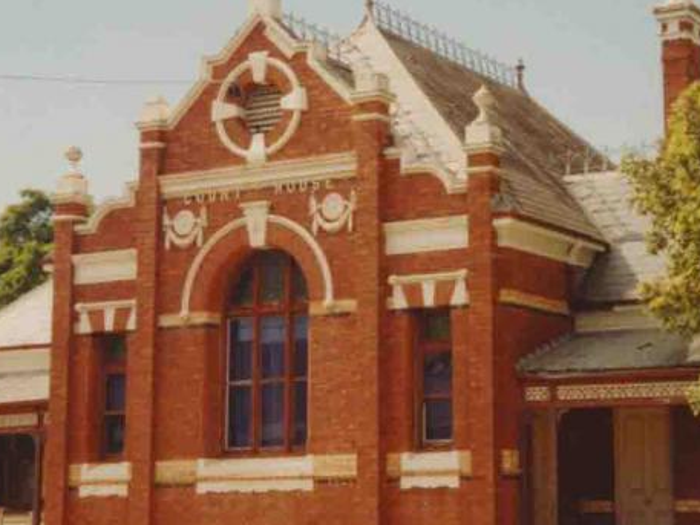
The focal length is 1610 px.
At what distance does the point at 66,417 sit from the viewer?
97.9 feet

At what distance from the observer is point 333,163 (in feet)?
89.9

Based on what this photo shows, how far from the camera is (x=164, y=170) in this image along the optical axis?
29.4 meters

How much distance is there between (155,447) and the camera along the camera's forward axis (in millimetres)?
28669

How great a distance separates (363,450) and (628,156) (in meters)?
6.48

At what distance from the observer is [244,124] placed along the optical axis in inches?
1129

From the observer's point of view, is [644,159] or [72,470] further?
[72,470]

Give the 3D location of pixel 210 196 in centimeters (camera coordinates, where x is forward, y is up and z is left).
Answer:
(2868, 117, 245)

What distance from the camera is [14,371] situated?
36034 millimetres

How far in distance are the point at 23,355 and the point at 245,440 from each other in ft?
31.2

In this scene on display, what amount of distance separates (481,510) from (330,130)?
698cm

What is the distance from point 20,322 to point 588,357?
16.0 m

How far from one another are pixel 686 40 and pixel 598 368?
8.96 meters

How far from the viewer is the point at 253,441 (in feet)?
92.0

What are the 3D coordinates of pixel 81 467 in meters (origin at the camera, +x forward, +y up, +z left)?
(29.49, -3.65, 4.76)

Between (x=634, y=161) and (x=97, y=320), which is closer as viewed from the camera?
(x=634, y=161)

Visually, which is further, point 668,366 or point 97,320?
point 97,320

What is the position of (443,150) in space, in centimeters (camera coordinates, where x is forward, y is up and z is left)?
(2830, 196, -164)

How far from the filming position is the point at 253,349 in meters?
28.3

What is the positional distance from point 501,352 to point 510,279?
1.32 m

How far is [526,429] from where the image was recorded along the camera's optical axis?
26.4 meters
